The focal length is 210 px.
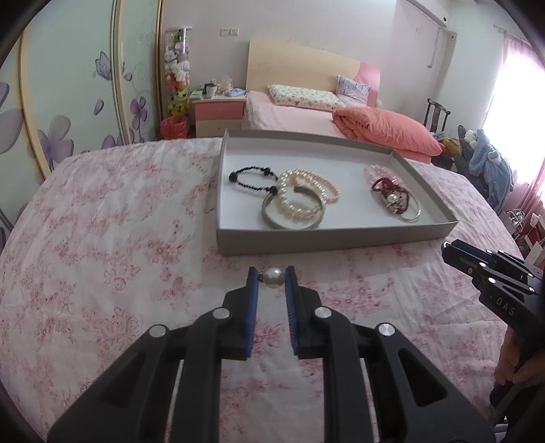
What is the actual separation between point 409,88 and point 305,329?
3.17 m

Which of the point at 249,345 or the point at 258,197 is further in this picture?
the point at 258,197

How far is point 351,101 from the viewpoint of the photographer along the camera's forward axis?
5.716 ft

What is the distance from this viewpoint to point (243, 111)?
1.66m

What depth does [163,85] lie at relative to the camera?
1480 millimetres

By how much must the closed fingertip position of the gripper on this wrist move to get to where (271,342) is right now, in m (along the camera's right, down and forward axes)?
(0.000, 0.053, 0.004)

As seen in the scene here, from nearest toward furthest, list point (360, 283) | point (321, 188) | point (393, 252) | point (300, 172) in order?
1. point (360, 283)
2. point (393, 252)
3. point (321, 188)
4. point (300, 172)

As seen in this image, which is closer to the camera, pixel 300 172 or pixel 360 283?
pixel 360 283

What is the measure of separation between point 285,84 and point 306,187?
6.668 ft

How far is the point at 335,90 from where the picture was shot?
185.3cm

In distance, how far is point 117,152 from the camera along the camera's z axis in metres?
0.29

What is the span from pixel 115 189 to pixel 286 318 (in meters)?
0.26

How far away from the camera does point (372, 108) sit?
118.9 centimetres

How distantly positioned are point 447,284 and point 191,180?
1.155 feet

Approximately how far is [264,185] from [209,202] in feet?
0.23

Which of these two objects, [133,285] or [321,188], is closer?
[133,285]

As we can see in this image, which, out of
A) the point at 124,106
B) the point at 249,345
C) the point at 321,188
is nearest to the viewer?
the point at 249,345

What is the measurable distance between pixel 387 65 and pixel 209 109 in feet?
6.99

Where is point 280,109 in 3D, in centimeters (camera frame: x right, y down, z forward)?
(6.3, -85.8, 143.7)

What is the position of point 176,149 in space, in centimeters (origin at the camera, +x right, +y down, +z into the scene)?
(-15.8, -12.1, 30.8)

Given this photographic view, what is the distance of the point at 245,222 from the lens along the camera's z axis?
0.21 meters

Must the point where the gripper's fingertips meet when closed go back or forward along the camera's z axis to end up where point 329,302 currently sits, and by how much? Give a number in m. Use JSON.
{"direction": "forward", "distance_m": 0.032}

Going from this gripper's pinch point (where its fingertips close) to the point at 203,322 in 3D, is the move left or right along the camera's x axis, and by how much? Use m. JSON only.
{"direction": "left", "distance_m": 0.024}

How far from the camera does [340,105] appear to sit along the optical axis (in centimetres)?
156.5

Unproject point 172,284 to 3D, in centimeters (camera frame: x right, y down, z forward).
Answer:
(-8.2, 5.2, 15.4)

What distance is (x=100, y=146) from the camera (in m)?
0.84

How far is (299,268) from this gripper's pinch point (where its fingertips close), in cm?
5.9
